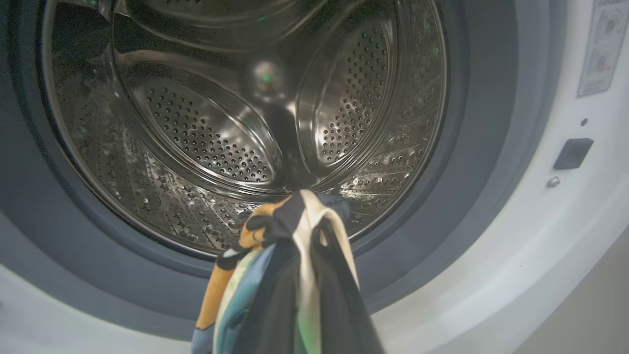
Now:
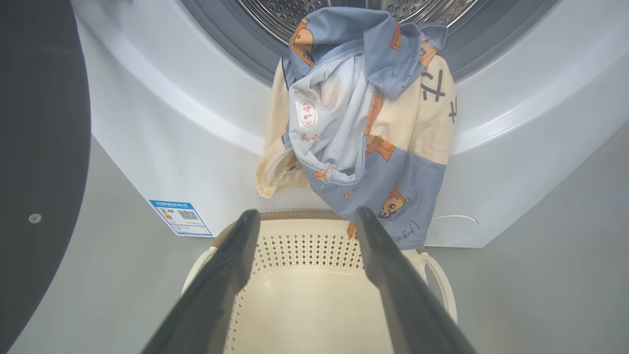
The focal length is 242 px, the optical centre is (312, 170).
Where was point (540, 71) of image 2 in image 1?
[491, 266]
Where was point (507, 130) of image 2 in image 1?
[474, 320]
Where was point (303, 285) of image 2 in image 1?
out of view
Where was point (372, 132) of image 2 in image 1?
out of view
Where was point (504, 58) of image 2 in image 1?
[455, 264]
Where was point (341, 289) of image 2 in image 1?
out of view
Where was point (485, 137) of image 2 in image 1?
[454, 330]
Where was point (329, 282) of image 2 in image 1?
out of view
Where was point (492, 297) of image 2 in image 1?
out of view
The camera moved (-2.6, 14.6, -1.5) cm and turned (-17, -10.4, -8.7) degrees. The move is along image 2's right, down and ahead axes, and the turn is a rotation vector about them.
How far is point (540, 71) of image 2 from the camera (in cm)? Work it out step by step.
In image 1: (491, 266)
Lens distortion: too large to triangulate
Estimated depth ≈ 21.8 cm
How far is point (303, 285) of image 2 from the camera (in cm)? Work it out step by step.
In image 1: out of view, so can't triangulate
Estimated depth ≈ 42.4 cm
